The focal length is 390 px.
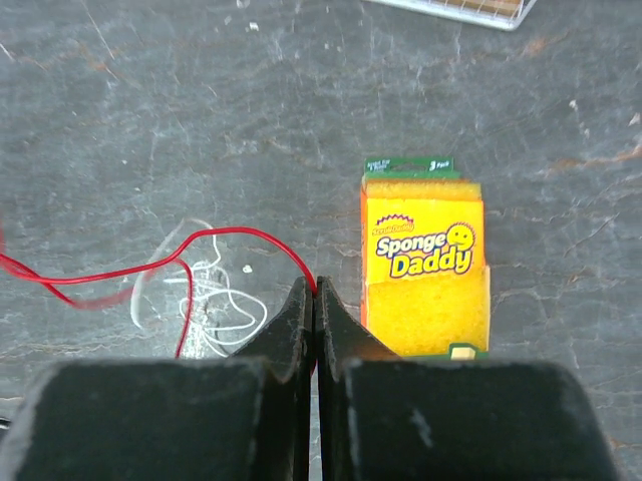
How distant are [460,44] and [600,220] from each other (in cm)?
17.6

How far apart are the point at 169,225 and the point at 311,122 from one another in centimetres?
14.0

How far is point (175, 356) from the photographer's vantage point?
301mm

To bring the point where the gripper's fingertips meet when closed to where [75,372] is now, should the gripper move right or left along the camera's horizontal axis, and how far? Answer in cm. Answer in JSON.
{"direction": "left", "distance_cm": 1.9}

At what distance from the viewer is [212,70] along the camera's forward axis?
0.323 meters

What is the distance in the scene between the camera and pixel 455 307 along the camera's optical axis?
230 mm

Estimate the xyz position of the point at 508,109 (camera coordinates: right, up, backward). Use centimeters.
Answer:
(14.9, 10.4, -30.8)

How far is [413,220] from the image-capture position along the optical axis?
0.770ft

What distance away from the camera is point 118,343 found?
0.997 feet

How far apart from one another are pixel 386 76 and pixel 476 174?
4.20 inches

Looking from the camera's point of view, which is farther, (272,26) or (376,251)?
(272,26)

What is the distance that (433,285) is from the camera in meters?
0.231

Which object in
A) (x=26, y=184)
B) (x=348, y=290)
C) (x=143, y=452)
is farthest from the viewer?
(x=26, y=184)

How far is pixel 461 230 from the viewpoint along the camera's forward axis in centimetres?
23.3

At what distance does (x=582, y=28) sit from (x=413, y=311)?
276 mm

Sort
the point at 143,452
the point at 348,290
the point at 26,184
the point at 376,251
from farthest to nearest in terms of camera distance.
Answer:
1. the point at 26,184
2. the point at 348,290
3. the point at 376,251
4. the point at 143,452

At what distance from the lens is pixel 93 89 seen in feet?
1.071

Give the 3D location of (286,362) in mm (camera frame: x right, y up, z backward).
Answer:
(-6, -23, -75)

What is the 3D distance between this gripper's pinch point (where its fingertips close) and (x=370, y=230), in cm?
9.6

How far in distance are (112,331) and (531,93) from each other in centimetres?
38.0

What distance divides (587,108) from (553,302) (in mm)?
155

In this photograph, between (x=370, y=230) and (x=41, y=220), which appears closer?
(x=370, y=230)

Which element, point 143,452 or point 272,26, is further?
point 272,26

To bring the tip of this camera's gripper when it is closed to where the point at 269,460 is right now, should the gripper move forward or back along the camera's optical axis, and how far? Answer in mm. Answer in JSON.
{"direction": "back", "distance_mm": 106}

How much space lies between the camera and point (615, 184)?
0.978 feet

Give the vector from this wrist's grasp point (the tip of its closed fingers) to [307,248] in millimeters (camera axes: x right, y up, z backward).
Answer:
(-7, 13, -155)

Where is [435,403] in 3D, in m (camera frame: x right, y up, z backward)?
(0.010, -0.013, -0.032)
